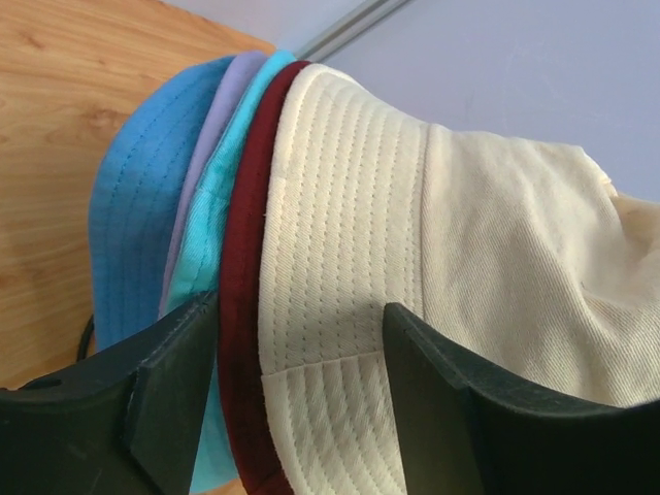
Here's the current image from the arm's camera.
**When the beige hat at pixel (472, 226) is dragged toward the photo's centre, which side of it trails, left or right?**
right

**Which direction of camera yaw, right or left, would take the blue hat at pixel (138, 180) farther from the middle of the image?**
right

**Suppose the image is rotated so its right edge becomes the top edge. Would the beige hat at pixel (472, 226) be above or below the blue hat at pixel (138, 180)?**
above

